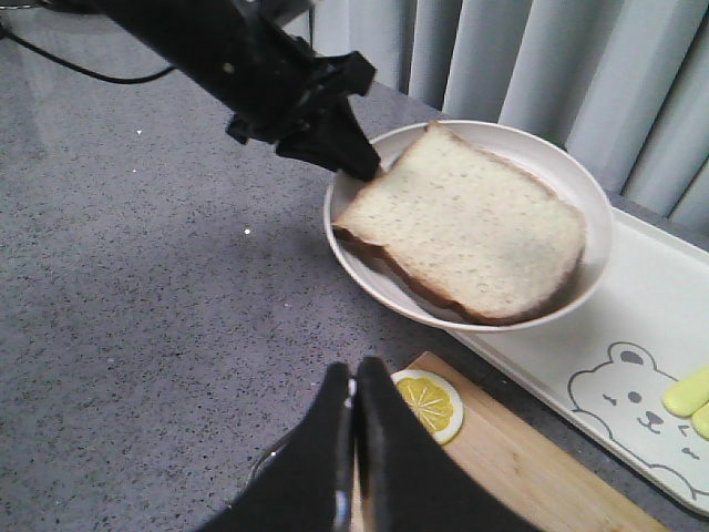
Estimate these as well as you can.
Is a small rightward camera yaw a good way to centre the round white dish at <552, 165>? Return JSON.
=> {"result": "yes"}
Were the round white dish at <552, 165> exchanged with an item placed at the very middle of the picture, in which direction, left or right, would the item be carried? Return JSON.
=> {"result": "right"}
